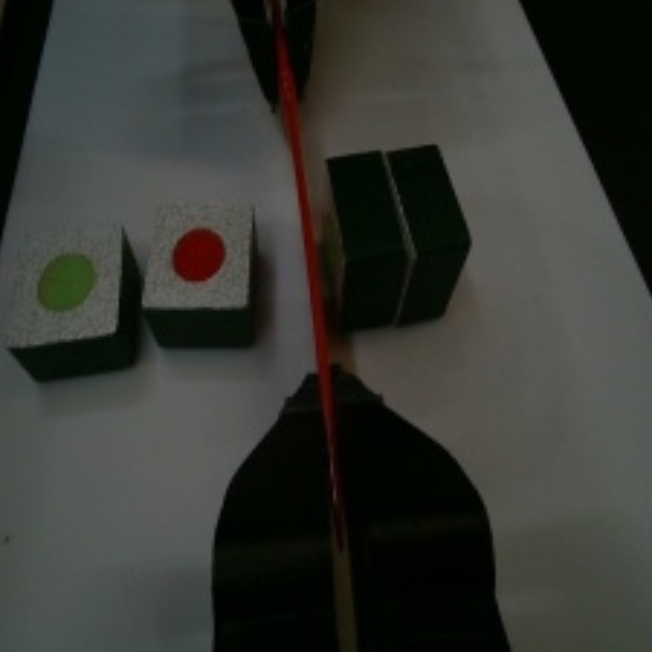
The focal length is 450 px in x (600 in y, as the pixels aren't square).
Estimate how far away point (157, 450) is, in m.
0.153
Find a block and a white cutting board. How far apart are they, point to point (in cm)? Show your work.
Block: pixel (201, 276), depth ≈ 15.3 cm
White cutting board: pixel (79, 523), depth ≈ 14.4 cm
Gap across the image ≈ 7.1 cm
Depth gap = 15.3 - 14.4 = 0.9 cm
Total distance = √(gap across the image² + depth gap²) = √(7.1² + 0.9²) = 7.2 cm
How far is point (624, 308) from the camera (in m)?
0.179
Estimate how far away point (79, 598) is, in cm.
13.6
